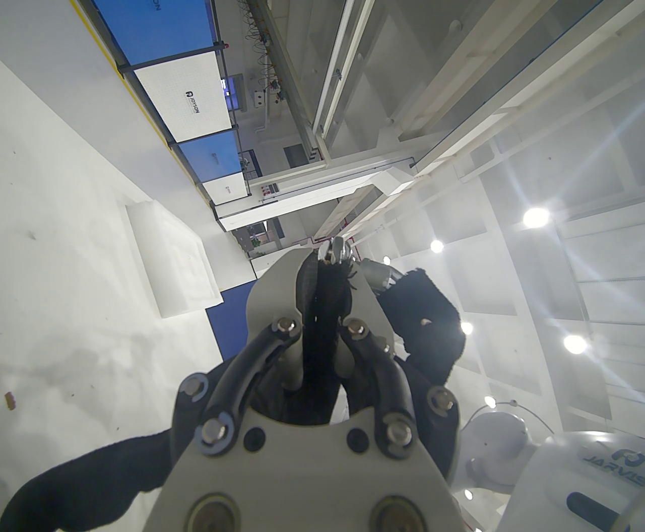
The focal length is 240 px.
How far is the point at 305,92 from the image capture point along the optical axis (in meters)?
5.640

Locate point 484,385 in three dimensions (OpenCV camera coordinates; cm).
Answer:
(361.2, 236.5, 474.4)

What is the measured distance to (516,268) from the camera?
3698 mm

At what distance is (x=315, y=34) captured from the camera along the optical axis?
15.629 feet

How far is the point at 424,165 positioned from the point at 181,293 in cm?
498.7

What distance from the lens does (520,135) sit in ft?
10.489

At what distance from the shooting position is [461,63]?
10.553 feet

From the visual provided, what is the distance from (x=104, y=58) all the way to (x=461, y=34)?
178.18 inches

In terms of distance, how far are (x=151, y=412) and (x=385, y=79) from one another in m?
6.077

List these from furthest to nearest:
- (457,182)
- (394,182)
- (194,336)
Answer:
(394,182)
(457,182)
(194,336)

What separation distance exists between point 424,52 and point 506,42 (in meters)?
1.270

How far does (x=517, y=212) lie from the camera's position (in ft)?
11.446

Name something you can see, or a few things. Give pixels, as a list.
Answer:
- lock [336, 249]

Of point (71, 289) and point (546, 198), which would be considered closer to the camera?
point (71, 289)

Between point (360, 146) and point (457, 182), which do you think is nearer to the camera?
point (457, 182)

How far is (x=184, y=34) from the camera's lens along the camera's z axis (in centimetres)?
249.8

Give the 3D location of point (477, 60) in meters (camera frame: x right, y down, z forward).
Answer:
(2.422, -3.001, 3.162)

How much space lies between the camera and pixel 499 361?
14.210 ft
